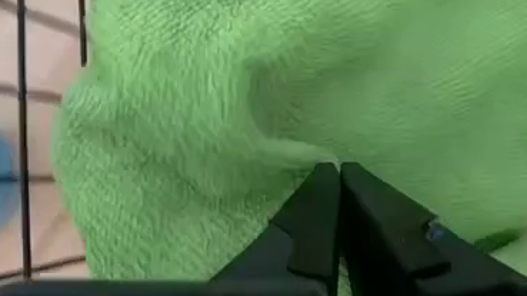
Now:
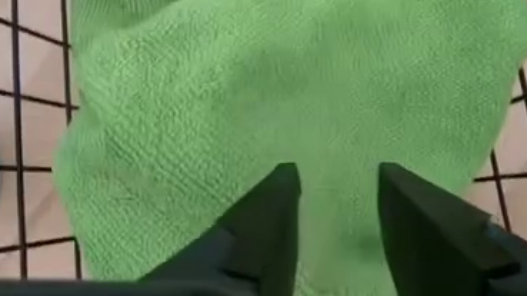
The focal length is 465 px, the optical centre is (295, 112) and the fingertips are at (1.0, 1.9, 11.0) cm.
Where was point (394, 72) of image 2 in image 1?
[486, 50]
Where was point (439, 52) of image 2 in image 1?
out of view
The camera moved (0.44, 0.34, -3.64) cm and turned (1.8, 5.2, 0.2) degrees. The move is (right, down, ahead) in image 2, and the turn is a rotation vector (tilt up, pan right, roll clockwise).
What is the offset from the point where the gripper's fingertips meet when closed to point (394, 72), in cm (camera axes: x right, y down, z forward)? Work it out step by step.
Same point in image 1: (486, 50)
Lens distortion: small
Corrected for the turn = (486, 50) rotated by (-1.8, -5.2, -0.2) degrees = (438, 66)
Disparity in x = 438 - 394 = 44 px
Pixels from centre = 438 - 295 = 143 px
Depth = (focal length * move right - pixels from centre * move ahead) / disparity = (465 * 0.44 - 143 * (-3.64)) / 44 = (204.6 - (-520.52)) / 44 = 725.12 / 44 = 16.5 cm
Right of the camera = (x - centre x) * depth / focal length = (394 - 295) * 16.5 / 465 = 3.5 cm
Down from the camera = (y - centre y) * depth / focal length = (72 - 112) * 16.5 / 465 = -1.4 cm
From the fingertips = (right, down, depth) - fingertips = (3.5, -1.4, 16.5) - (1.0, 1.9, 11.0) = (2.5, -3.3, 5.5) cm
If I closed now, would that point be between the fingertips? no
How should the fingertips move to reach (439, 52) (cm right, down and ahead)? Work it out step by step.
Same point in image 1: out of view, so can't triangulate
Estimated depth: about 16.2 cm
Right of the camera = (x - centre x) * depth / focal length = (439 - 295) * 16.2 / 465 = 5.0 cm
Down from the camera = (y - centre y) * depth / focal length = (52 - 112) * 16.2 / 465 = -2.1 cm
From the fingertips = (right, down, depth) - fingertips = (5.0, -2.1, 16.2) - (1.0, 1.9, 11.0) = (4.0, -4.0, 5.2) cm
If I closed now, would that point be between the fingertips? no
